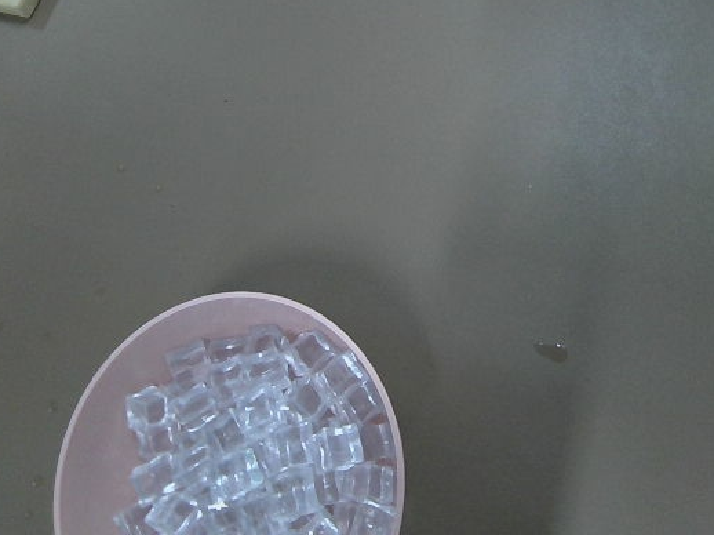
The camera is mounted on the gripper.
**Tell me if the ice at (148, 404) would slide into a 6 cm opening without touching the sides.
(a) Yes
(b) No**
(a)

